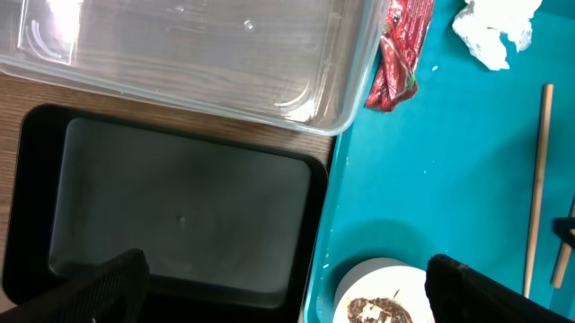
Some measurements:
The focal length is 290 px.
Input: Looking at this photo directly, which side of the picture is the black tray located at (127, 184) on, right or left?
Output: left
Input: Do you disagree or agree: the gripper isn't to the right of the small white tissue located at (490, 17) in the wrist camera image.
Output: agree
